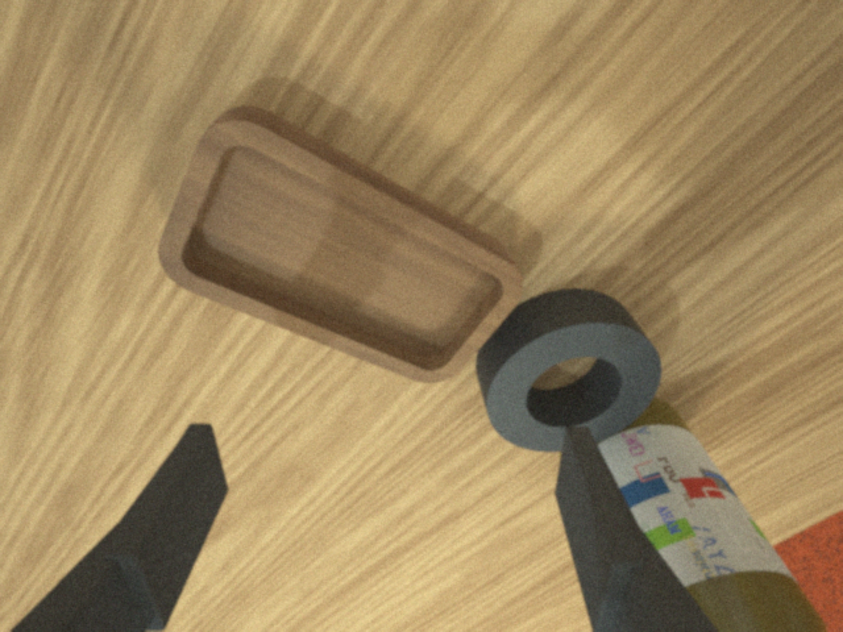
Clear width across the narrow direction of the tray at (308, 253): 3.9 cm
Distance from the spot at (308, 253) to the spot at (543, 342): 7.4 cm
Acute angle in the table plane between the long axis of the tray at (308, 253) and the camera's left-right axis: 32°
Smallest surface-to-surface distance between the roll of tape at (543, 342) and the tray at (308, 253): 0.7 cm
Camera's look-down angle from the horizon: 54°
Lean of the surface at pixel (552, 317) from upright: 0°
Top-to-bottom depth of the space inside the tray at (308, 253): 0.8 cm
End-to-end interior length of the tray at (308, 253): 8.3 cm
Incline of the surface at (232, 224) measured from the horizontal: 0°
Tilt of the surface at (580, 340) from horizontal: 0°
